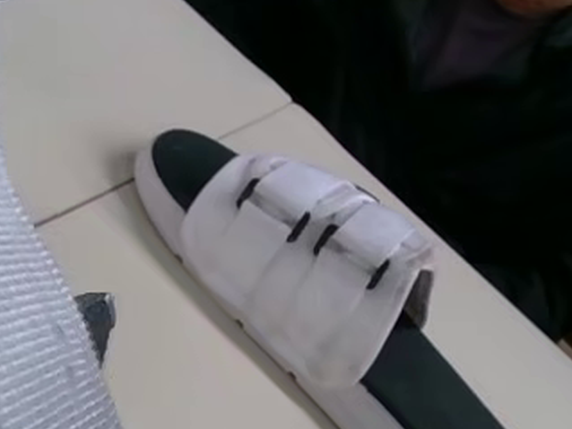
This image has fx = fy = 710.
Please tell me the depth of the spot at pixel column 187, row 180 as seen from the camera. Give it in cm. Leave out the unit.
33
depth of the spot at pixel column 262, row 383
Give it in cm. Leave out the unit.
30
distance camera the spot at pixel column 479, row 424
Give it in cm. Leave out the unit.
34
